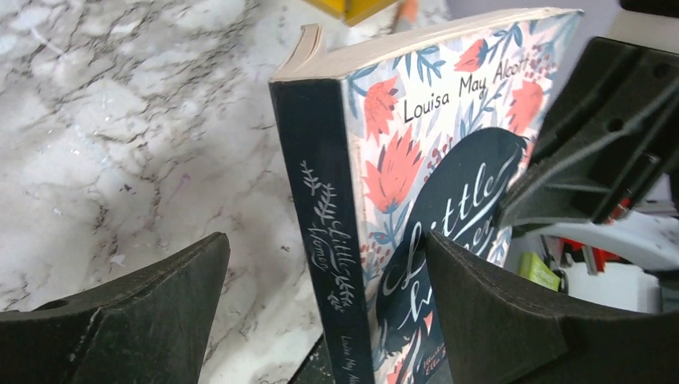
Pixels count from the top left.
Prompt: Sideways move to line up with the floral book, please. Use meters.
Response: 0.028 to the right

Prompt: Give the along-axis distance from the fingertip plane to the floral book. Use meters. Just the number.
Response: 0.011

